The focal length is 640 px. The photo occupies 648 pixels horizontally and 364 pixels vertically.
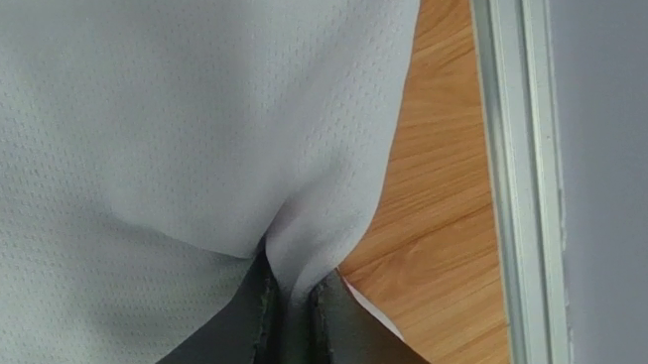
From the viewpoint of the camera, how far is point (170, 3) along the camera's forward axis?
12.4cm

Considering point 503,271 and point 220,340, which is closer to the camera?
point 220,340

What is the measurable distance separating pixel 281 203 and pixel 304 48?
1.30 inches

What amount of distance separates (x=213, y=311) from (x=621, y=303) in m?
0.165

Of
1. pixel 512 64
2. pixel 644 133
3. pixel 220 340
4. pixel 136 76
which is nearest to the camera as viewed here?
pixel 220 340

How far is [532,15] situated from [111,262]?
0.132 m

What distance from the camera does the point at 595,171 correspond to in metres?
0.215

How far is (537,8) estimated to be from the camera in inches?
7.23

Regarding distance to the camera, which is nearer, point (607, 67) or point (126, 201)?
point (126, 201)

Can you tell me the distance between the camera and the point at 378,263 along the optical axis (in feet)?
0.597

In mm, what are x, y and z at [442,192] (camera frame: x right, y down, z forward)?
(34, 3, 185)

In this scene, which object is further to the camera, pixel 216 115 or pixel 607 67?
pixel 607 67

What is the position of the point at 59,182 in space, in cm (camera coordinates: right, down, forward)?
(-5.4, 0.0, 12.9)

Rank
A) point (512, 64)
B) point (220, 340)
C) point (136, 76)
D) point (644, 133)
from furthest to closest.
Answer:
point (644, 133), point (512, 64), point (136, 76), point (220, 340)

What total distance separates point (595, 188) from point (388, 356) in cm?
15.7

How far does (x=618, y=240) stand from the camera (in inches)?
9.03

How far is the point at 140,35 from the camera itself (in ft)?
0.412

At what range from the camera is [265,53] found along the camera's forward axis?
5.04 inches

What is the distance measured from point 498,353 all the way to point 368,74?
0.404ft

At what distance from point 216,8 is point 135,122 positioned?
0.095ft

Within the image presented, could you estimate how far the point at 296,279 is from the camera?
0.415 feet

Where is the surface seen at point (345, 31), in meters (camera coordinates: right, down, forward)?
(0.004, -0.031, 0.130)

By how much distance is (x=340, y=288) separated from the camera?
11.5cm
